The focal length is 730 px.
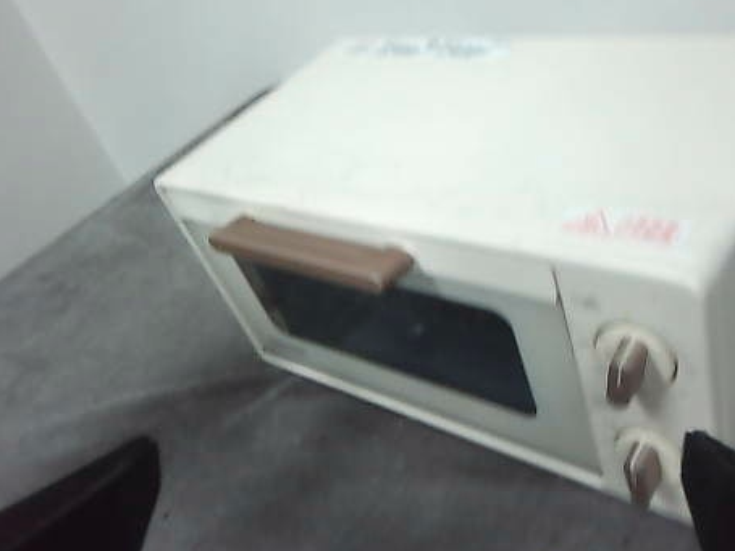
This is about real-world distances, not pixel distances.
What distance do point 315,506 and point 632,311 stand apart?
29.2 centimetres

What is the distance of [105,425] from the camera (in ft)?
2.112

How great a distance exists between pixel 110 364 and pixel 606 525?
0.484m

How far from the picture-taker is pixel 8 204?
1498mm

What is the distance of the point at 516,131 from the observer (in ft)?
1.292

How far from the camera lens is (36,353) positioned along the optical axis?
0.765m

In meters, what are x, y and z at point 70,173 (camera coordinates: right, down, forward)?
(-0.614, -0.211, 1.569)

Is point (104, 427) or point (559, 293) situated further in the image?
point (104, 427)

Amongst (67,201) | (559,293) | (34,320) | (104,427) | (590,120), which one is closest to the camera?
(559,293)

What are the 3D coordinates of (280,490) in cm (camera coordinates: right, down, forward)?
(-6.2, 15.4, 52.6)

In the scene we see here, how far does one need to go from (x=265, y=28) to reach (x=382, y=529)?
77.0 centimetres

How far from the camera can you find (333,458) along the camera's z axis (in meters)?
0.532

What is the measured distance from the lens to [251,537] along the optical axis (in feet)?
1.648

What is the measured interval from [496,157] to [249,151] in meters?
0.177

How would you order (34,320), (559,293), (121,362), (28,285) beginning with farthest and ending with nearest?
(28,285), (34,320), (121,362), (559,293)

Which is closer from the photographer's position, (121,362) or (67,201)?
(121,362)

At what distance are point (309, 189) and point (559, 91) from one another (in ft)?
0.505

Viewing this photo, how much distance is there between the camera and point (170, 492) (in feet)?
1.835

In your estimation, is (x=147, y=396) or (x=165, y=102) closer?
(x=147, y=396)

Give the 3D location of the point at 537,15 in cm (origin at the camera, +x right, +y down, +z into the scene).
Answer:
(18.2, -28.0, 77.6)

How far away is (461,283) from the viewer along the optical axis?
360mm

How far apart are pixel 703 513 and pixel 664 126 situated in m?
0.281

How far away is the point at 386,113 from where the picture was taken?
459 millimetres
